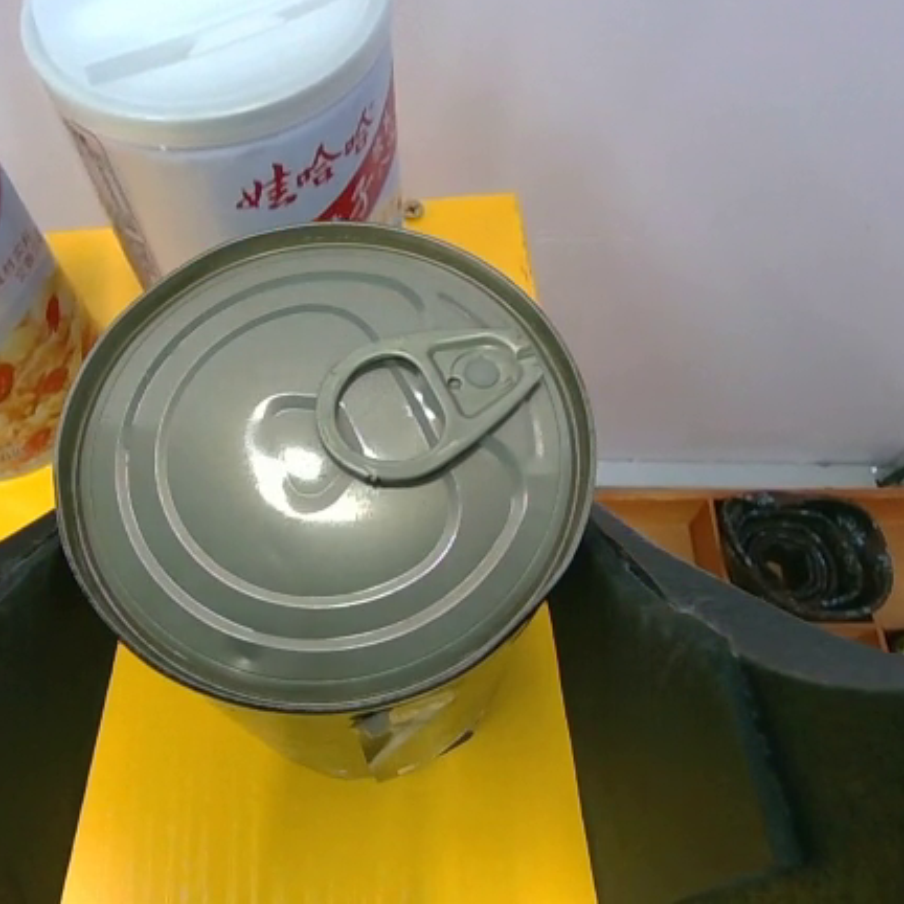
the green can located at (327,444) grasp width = 7.0 centimeters
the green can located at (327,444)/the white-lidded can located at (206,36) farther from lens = The white-lidded can
